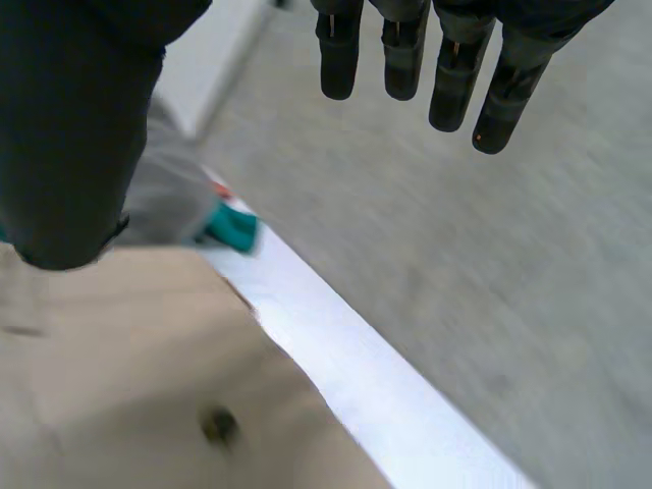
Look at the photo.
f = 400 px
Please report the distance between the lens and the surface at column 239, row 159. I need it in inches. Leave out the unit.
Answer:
36.1
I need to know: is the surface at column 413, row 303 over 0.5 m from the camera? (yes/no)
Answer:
yes
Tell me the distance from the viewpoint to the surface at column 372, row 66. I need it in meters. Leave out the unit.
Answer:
0.752
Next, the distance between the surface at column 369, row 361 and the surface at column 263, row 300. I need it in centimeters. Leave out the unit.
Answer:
17.1
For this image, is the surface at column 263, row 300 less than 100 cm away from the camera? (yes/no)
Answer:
yes
